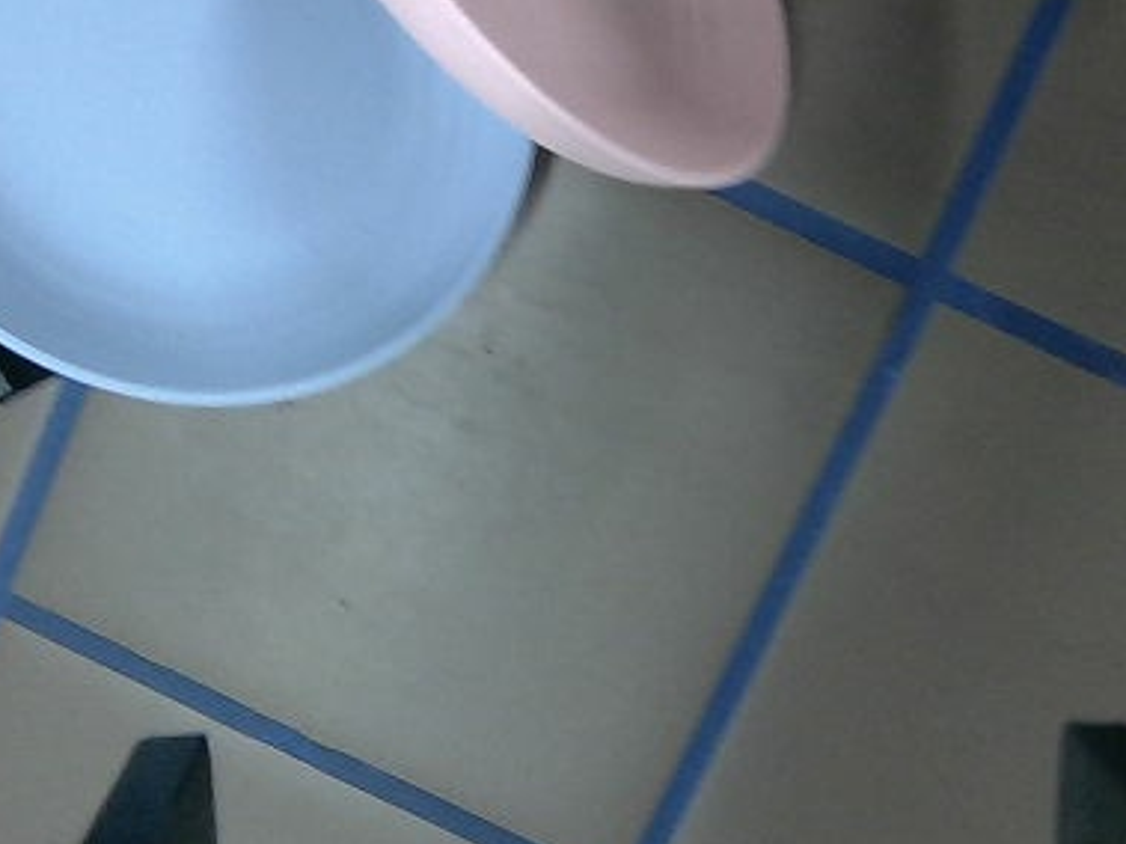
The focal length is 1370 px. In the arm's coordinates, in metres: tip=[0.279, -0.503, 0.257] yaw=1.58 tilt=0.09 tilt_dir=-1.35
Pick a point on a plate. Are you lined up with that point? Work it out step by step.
Plate: pixel (117, 102)
Where the gripper would land: (632, 344)
Error right in the image ≈ -0.157 m
Error up in the image ≈ 0.074 m
Image right, in the arm's axes = (cos(yaw), sin(yaw)) = (cos(1.58), sin(1.58)) = (-0.009, 1.000)
Image up, in the arm's axes = (-sin(yaw), cos(yaw)) = (-1.000, -0.009)
Move = error right × image right + error up × image up = -0.157 × (-0.009, 1.000) + 0.074 × (-1.000, -0.009) = (-0.073, -0.158) m
Goal = tip + move = (0.279, -0.503) + (-0.073, -0.158) = (0.206, -0.661) m
Distance to move = √((-0.073)² + (-0.158)²) = 0.174 m
Lined up (within 0.02 m)? 0.174 ≥ 0.02, so no
